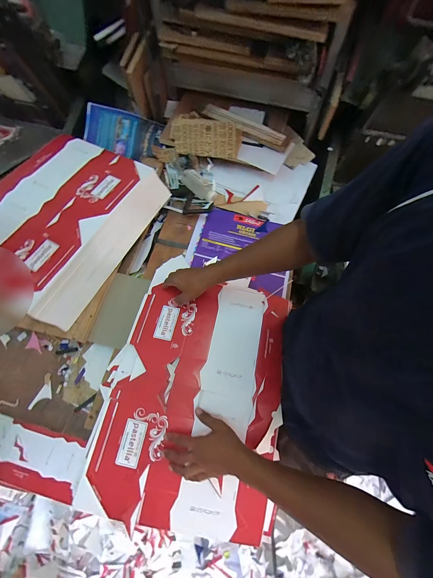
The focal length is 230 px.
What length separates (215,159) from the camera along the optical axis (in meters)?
0.866

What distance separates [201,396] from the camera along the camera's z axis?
543 millimetres

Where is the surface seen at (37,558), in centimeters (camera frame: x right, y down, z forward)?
(-78.6, 118.2, 102.6)

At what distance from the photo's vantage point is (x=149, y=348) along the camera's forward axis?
0.587 m

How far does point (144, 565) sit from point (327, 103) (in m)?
1.962

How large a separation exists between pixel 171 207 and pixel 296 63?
0.582 metres

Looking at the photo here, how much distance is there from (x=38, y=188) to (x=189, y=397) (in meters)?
0.781

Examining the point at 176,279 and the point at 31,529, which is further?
the point at 31,529

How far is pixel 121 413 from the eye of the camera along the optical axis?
53.4 cm

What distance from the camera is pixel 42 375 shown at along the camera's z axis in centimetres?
65.6

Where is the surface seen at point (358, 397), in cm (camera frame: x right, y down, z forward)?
(16.1, 12.2, 26.3)

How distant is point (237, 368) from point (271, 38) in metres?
0.932

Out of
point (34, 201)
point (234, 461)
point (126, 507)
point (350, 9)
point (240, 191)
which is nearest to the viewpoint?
point (234, 461)

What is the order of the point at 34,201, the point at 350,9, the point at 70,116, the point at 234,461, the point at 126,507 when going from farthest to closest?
1. the point at 70,116
2. the point at 34,201
3. the point at 350,9
4. the point at 126,507
5. the point at 234,461

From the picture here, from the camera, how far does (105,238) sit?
69.0 cm

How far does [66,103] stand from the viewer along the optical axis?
1.055m

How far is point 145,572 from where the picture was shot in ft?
3.329

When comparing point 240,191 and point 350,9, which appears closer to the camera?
point 350,9

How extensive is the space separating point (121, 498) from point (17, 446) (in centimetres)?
87.6

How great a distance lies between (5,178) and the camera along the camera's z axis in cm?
78.4

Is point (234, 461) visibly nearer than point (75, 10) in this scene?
Yes

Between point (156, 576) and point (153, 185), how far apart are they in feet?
5.257

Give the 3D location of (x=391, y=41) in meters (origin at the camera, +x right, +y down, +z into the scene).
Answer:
(0.483, -0.684, 0.644)
